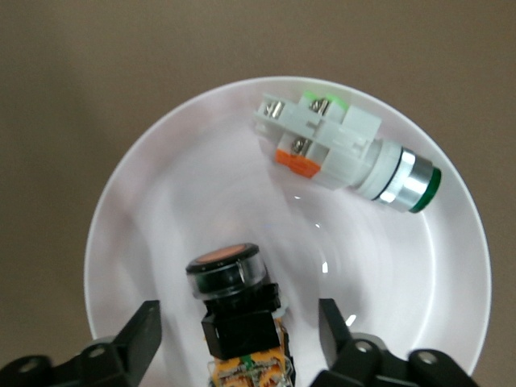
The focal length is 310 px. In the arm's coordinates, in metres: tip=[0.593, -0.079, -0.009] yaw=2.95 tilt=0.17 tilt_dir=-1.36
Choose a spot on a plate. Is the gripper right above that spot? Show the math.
Plate: at (197, 187)
Spot straight below the gripper: (239, 308)
Error right in the picture ≈ -0.018 m
Error up in the picture ≈ 0.064 m
Picture right, in the arm's axes = (cos(yaw), sin(yaw)) = (cos(2.95), sin(2.95)) = (-0.982, 0.190)
Picture up, in the arm's axes = (-sin(yaw), cos(yaw)) = (-0.190, -0.982)
Move = error right × picture right + error up × picture up = -0.018 × (-0.982, 0.190) + 0.064 × (-0.190, -0.982) = (0.006, -0.066) m
Target = tip + move = (0.593, -0.079) + (0.006, -0.066) = (0.599, -0.145) m
Distance to move = √(0.006² + (-0.066)²) = 0.066 m
Lined up (within 0.02 m)? 0.066 ≥ 0.02, so no
